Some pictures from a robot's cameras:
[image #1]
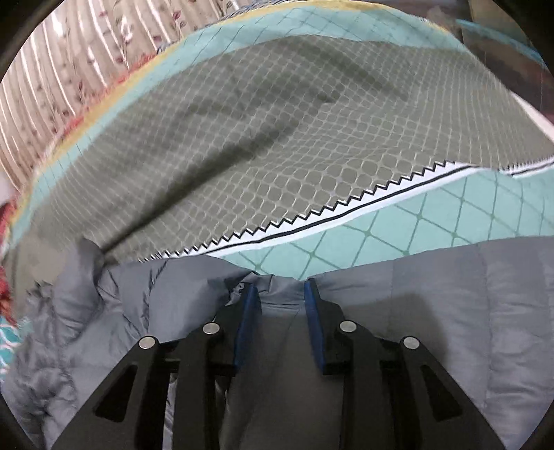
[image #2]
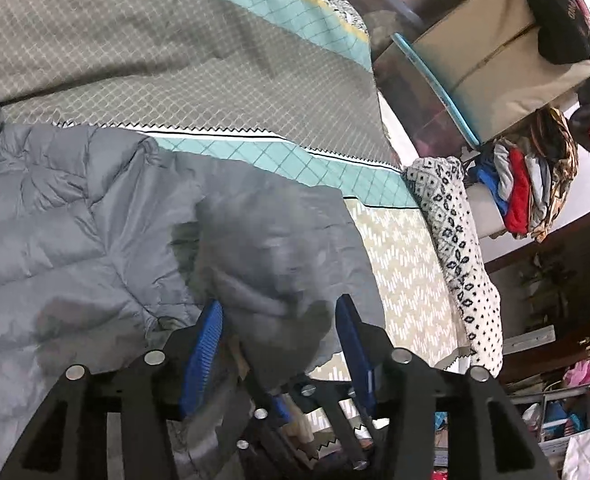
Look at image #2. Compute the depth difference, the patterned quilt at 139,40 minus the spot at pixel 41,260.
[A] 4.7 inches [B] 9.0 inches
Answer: [A] 4.7 inches
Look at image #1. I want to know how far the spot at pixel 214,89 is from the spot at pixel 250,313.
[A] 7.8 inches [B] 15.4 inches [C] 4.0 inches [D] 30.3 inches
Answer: [A] 7.8 inches
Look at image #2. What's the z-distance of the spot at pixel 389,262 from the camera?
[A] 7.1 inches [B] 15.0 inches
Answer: [B] 15.0 inches
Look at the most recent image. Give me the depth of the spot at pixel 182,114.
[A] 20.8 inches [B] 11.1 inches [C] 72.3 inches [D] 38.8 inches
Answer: [B] 11.1 inches
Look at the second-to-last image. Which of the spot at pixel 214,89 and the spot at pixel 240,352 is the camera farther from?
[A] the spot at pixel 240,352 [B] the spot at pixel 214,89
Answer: [B] the spot at pixel 214,89
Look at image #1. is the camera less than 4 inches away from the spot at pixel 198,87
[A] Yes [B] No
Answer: [B] No
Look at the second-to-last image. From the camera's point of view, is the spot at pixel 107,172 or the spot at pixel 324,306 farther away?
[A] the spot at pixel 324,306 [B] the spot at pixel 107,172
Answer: [B] the spot at pixel 107,172
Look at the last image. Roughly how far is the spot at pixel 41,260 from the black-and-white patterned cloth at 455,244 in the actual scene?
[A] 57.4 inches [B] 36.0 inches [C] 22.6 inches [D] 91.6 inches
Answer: [C] 22.6 inches
